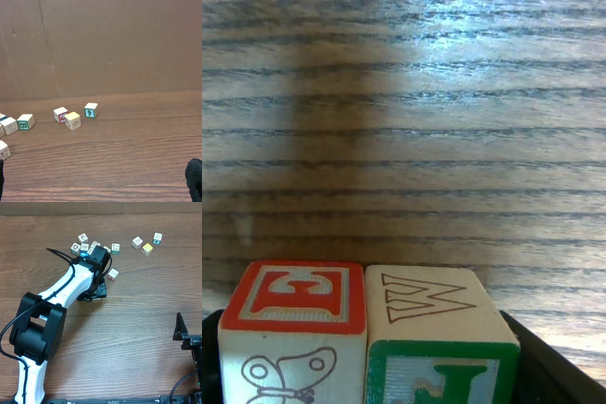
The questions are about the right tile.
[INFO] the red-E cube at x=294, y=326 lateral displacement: left: 10 millimetres
